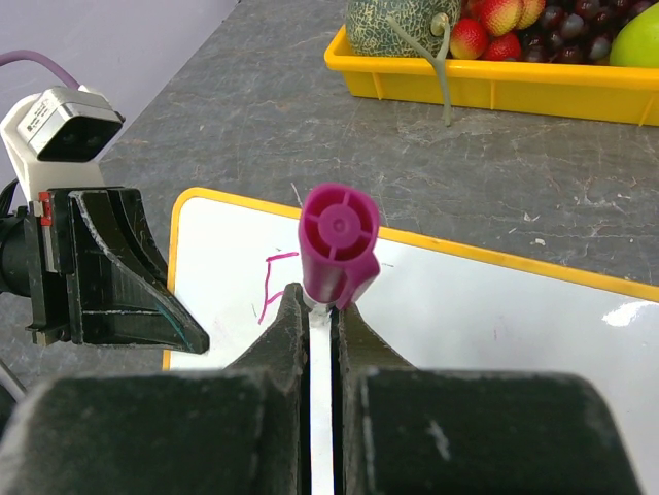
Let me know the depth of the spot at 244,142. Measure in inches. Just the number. 20.3
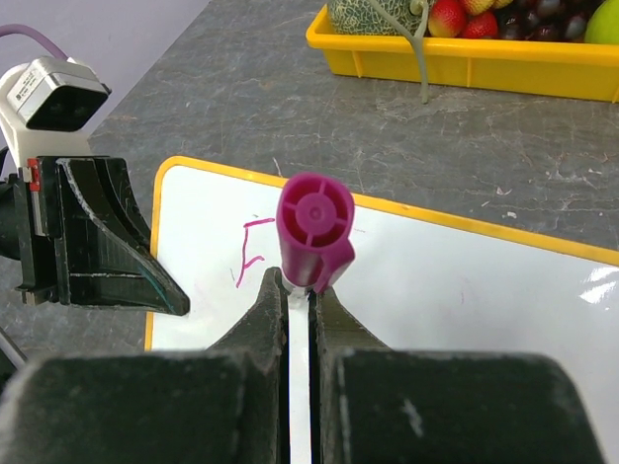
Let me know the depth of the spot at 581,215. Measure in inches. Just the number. 12.1
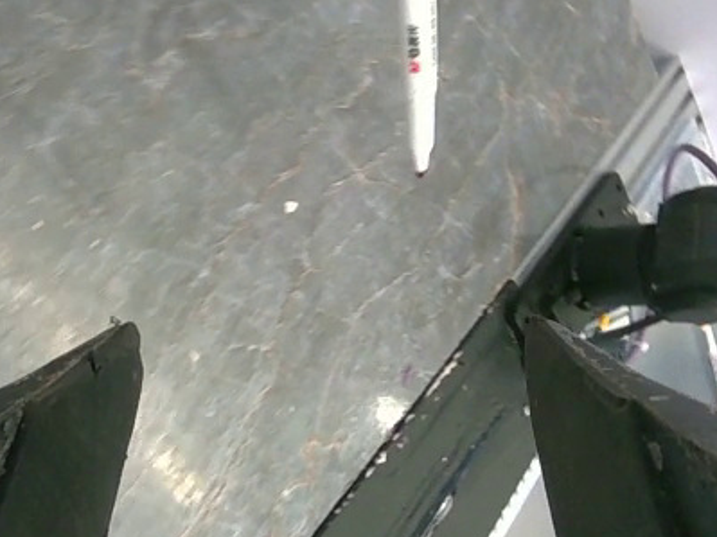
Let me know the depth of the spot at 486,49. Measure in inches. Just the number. 20.3
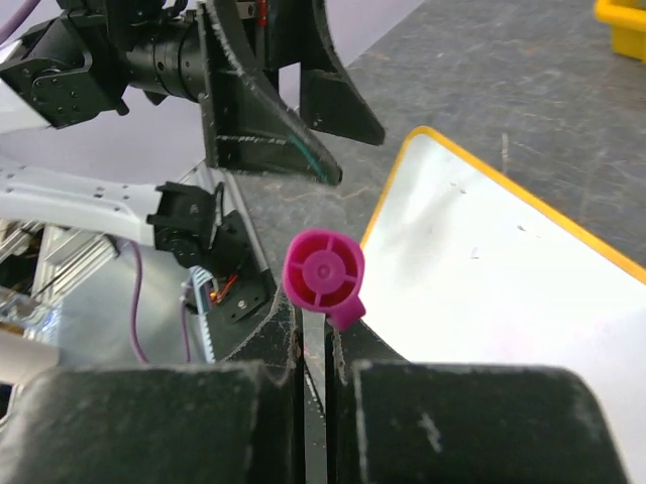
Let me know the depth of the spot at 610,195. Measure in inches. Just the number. 14.1
